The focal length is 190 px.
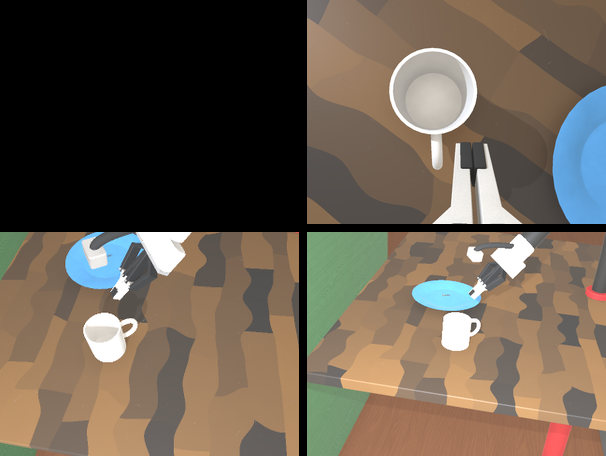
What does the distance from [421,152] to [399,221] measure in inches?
3.29

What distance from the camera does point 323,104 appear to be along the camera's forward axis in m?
0.22

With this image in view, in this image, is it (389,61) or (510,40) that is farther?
(510,40)

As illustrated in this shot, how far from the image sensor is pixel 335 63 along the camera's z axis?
0.749 ft

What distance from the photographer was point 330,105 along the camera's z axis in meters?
0.23

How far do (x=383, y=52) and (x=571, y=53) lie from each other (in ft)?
0.82

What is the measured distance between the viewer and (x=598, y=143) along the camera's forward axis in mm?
259

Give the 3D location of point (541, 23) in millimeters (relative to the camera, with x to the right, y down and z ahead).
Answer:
(116, -122, 264)

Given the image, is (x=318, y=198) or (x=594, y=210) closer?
(x=318, y=198)

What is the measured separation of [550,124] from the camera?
256 millimetres

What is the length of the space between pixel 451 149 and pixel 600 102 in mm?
205

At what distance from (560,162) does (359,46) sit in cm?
28.6

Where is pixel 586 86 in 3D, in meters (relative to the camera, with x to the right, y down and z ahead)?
(0.181, -0.036, 0.266)

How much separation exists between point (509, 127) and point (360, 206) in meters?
0.20

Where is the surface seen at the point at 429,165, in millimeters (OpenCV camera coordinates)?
(-33, 65, 234)

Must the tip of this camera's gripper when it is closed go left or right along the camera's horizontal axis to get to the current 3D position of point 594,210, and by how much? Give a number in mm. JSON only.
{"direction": "right", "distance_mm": 169}

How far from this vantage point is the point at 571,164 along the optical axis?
24.5 centimetres

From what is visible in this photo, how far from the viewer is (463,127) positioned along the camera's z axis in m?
0.24

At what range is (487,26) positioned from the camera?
0.834 ft

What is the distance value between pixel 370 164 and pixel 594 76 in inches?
12.49

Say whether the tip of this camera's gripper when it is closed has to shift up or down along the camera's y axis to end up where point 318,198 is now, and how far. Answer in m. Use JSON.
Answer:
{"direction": "down", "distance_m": 0.074}

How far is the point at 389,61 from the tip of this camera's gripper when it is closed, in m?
0.17

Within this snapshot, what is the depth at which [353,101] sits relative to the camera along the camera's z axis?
22.8cm

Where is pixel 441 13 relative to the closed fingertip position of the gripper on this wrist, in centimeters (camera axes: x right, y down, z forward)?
(-2.7, -15.1, 13.4)
